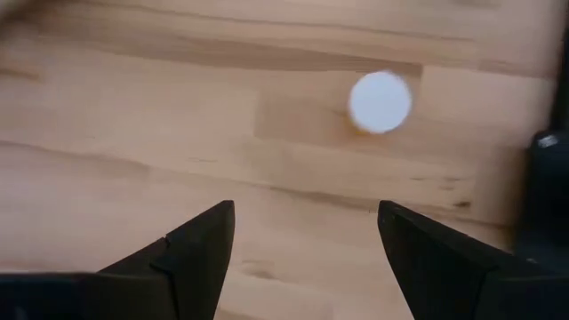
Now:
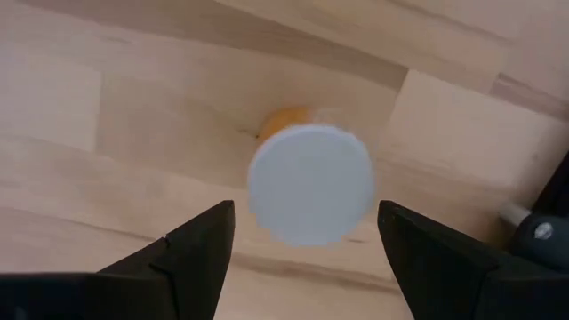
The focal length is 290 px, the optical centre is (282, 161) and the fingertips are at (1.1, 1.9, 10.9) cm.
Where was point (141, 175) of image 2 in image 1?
[281, 146]
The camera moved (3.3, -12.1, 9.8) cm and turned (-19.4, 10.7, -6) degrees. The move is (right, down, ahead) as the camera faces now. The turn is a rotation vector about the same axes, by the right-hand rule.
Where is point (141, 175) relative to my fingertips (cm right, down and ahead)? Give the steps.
In image 1: (281, 146)
Lens distortion: small
Corrected for the turn = (281, 146) rotated by (19.4, -10.7, 6) degrees = (231, 37)
Disparity in y = 37 - 175 = -138 px
Pixels from centre = 37 - 161 = -124 px
Depth = (focal length * move down - pixels from centre * move ahead) / disparity = (290 * (-12.1) - (-124) * 9.8) / (-138) = (-3509 - (-1215.2)) / (-138) = -2293.8 / (-138) = 16.6 cm
Right of the camera = (x - centre x) * depth / focal length = (141 - 282) * 16.6 / 290 = -8.1 cm
Down from the camera = (y - centre y) * depth / focal length = (175 - 161) * 16.6 / 290 = 0.8 cm
Offset = (right, down, depth) - fingertips = (-8.1, 0.8, 16.6) - (1.1, 1.9, 10.9) = (-9.2, -1.1, 5.7) cm
Between the fingers? no
